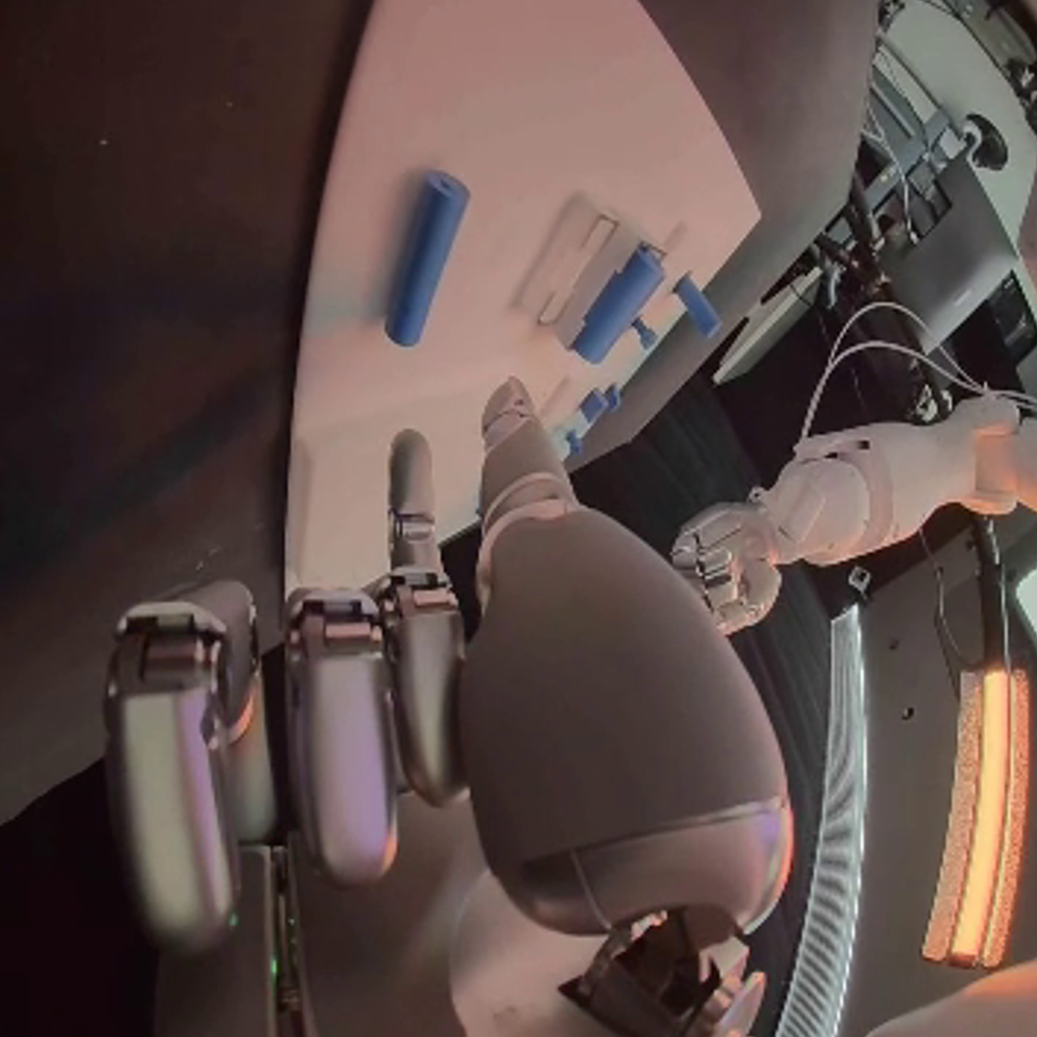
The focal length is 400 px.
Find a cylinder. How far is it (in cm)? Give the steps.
Pixel: (427, 257)
Edge pixels: (392, 343), (450, 176)
Size in pixels = √((450 - 392)² + (343 - 176)²) = 177 px
Real size ≈ 5.0 cm
Distance = focal length × real size / size in pixels = 400 × 5.0 / 177 = 11.3 cm
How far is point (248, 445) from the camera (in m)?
0.144
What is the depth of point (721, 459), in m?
2.086
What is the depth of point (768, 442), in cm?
237.3
